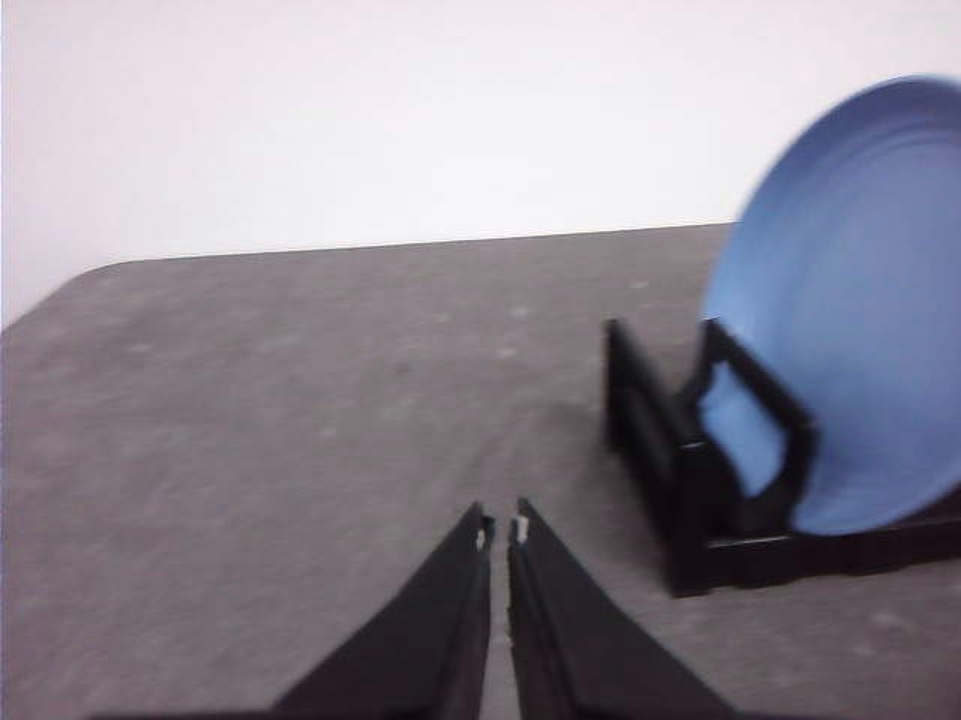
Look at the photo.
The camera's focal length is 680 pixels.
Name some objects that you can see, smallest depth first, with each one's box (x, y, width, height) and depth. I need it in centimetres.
- black dish rack: [605, 320, 356, 276], 28.8 cm
- blue plate: [700, 76, 261, 460], 33.9 cm

